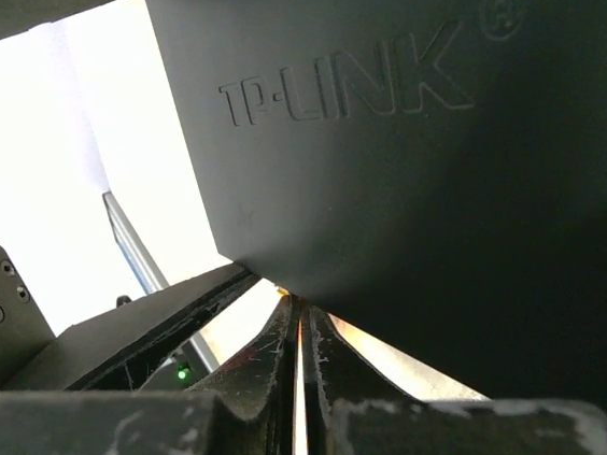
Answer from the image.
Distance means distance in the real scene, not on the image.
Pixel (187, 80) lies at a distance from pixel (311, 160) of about 6.3 cm.
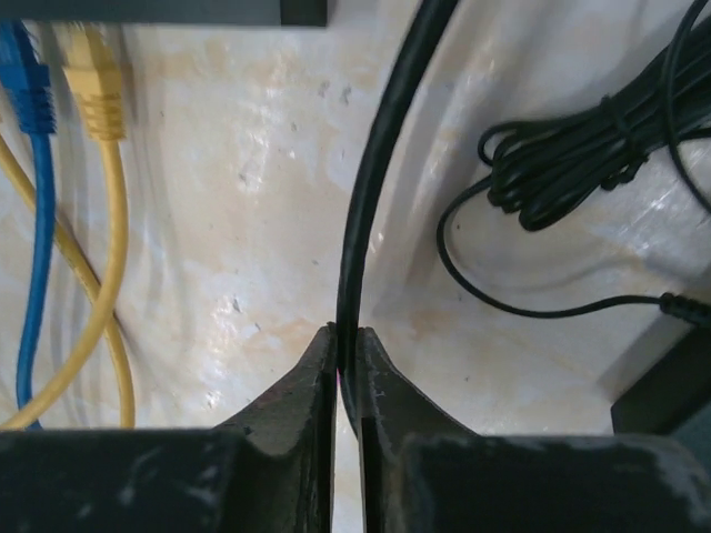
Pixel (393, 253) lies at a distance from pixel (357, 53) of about 5.8 cm.
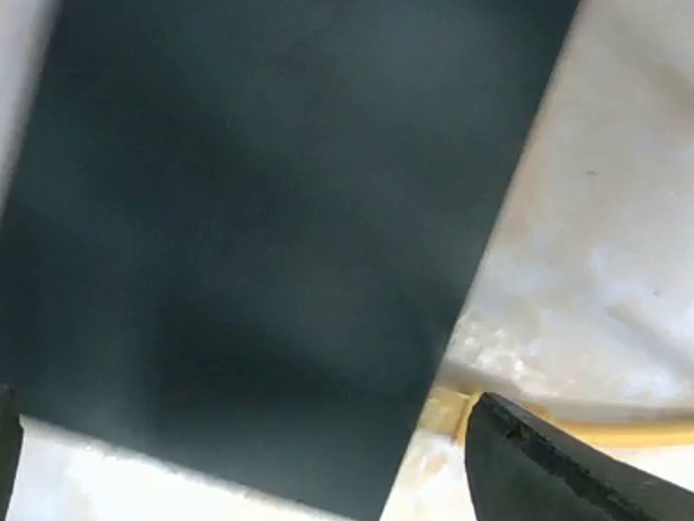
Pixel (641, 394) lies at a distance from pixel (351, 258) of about 8.2 cm.
